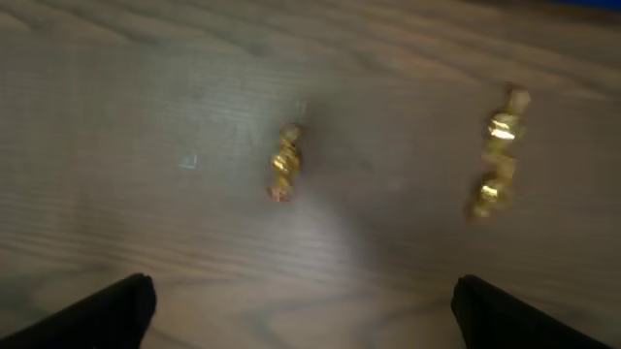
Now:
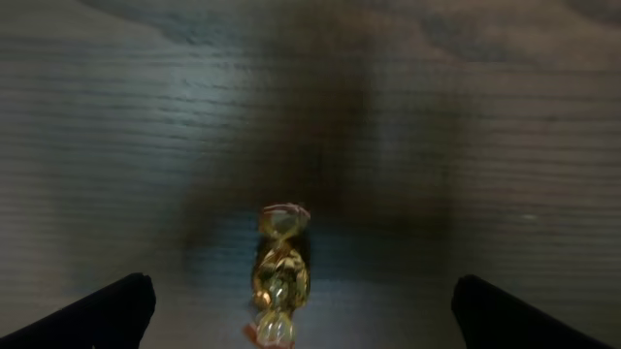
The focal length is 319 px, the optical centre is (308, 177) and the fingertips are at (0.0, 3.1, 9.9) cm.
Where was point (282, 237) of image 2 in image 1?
[288, 140]
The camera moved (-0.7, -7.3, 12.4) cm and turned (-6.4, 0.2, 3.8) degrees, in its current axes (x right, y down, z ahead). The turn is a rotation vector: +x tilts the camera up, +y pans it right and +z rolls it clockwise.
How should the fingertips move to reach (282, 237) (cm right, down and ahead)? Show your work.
Match in image 1: (288, 140)
Lens distortion: small
Corrected for the turn = (288, 140) rotated by (6.4, -0.2, -3.8) degrees = (283, 105)
Parallax in y = 105 - 237 = -132 px
Pixels from centre = 105 - 177 = -72 px
Depth = (focal length × move down - pixels from centre × move ahead) / parallax = (319 × (-7.3) - (-72) × 12.4) / (-132) = (-2328.7 - (-892.8)) / (-132) = -1435.9 / (-132) = 10.9 cm
Right of the camera = (x - centre x) × depth / focal length = (282 - 308) × 10.9 / 319 = -0.9 cm
Down from the camera = (y - centre y) × depth / focal length = (237 - 177) × 10.9 / 319 = 2.1 cm
Offset = (right, down, depth) - fingertips = (-0.9, 2.1, 10.9) - (0.0, 3.1, 9.9) = (-0.9, -1.0, 1.0) cm
Between the fingers? maybe
